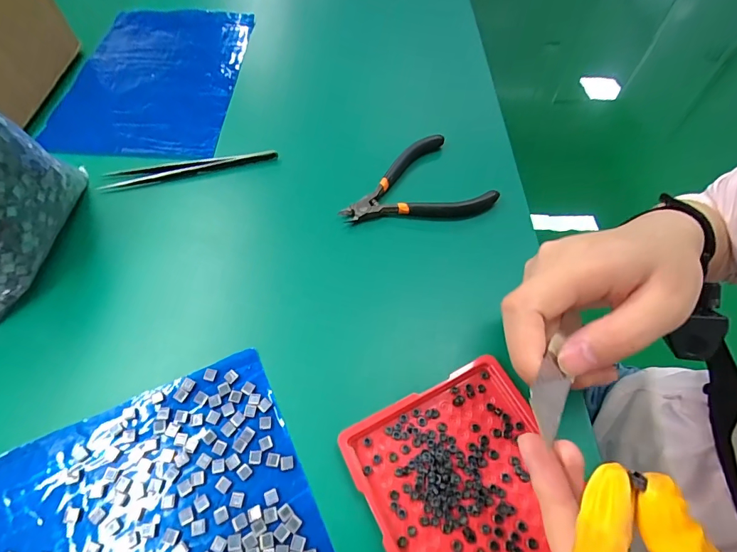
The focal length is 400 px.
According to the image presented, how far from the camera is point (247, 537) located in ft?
0.61

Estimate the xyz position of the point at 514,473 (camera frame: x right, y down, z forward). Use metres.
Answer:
(0.076, 0.102, 0.205)

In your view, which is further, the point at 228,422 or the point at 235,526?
the point at 228,422

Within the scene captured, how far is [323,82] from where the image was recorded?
53.7 centimetres

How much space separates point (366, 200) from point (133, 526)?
0.763 feet

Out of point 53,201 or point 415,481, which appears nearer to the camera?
point 415,481

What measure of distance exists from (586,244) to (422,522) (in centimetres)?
15.3

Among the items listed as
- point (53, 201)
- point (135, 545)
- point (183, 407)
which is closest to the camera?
point (135, 545)

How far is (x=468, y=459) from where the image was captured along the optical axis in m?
0.21

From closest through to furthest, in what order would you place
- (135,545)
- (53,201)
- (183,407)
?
(135,545)
(183,407)
(53,201)

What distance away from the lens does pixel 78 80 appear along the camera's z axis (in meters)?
0.37

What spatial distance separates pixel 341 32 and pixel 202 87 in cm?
16.4

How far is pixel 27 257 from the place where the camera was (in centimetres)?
23.8

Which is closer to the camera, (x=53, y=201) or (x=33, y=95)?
(x=53, y=201)

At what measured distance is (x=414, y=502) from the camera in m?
0.20

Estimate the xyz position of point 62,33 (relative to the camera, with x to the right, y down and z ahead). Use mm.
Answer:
(-280, -222, 362)

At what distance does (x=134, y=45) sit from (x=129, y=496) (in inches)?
16.74

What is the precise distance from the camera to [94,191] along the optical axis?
11.84 inches

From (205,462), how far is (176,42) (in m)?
0.41

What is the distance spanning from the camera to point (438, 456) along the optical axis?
8.14 inches

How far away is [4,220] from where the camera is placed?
0.720 feet

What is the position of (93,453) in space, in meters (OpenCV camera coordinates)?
(-0.142, 0.091, 0.204)

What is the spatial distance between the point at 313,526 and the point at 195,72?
0.40 meters
